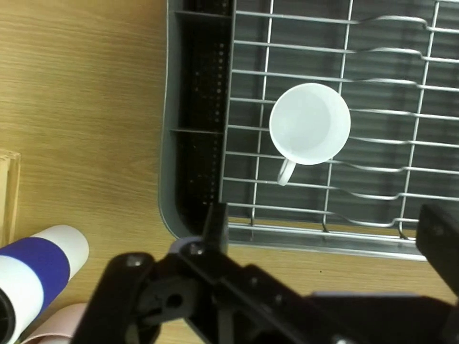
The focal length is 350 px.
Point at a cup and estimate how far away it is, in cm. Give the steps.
Position in the image: (310, 124)
Opposite edges: (274, 144), (345, 103)
Size in pixels = √((345 − 274)² + (144 − 103)²) = 82 px
Real size ≈ 7.4 cm
Depth = focal length × real size / size in pixels = 350 × 7.4 / 82 = 31.6 cm
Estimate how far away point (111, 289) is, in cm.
9.5
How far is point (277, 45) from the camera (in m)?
0.389
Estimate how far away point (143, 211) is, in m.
0.471
